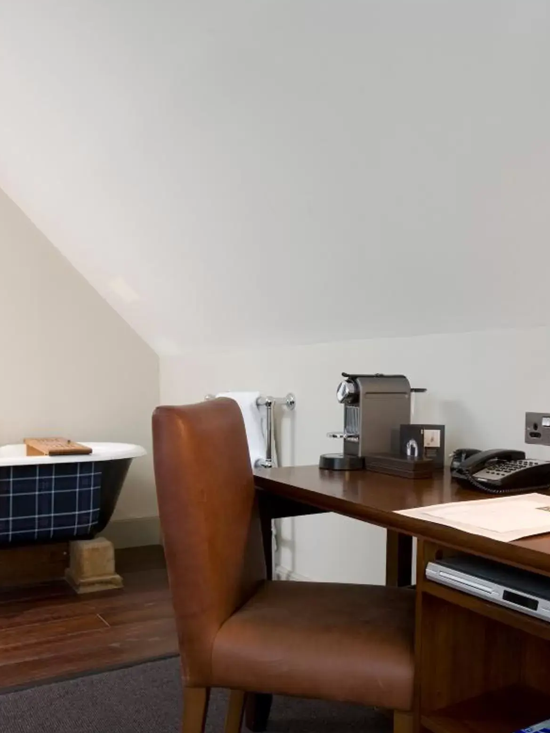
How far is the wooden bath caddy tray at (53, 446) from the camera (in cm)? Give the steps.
Edge pixels: (25, 449), (91, 448)
Real size ~ 33.4 cm
Size in the image = sqrt((91 - 25)**2 + (449 - 448)**2) = 66 px
Focal length ~ 710 px
Distance from the camera = focal length * real size / size in the image = 710 * 33.4 / 66 = 359.3 cm
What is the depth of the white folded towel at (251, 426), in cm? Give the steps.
Edge pixels: (223, 392), (262, 463)
Real size ~ 36.7 cm
Size in the image = sqrt((262 - 223)**2 + (463 - 392)**2) = 81 px
Distance from the camera = focal length * real size / size in the image = 710 * 36.7 / 81 = 321.7 cm
